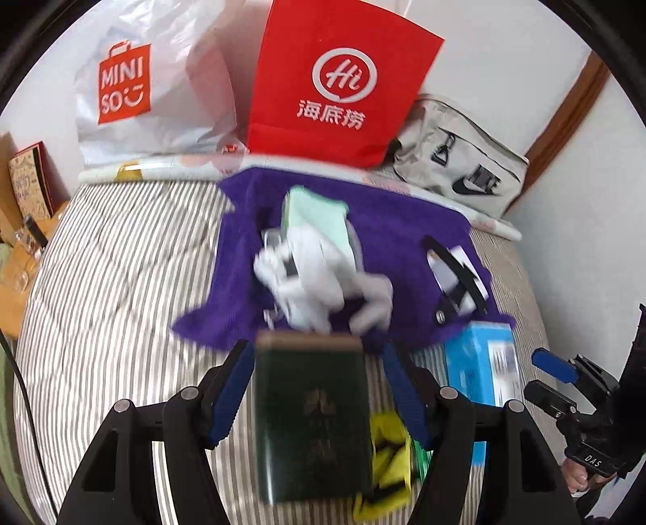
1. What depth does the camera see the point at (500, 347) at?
22.2 cm.
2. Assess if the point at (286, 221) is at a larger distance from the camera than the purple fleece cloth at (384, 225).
No.
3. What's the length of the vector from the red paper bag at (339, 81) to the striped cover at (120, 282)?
35.6 cm.
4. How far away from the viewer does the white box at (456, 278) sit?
28.5 cm.
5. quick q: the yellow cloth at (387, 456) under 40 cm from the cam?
Yes.
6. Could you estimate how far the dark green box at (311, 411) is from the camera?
14.3 cm.
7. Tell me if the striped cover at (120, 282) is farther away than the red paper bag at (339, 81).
No.
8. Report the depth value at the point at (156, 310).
20.0 cm.
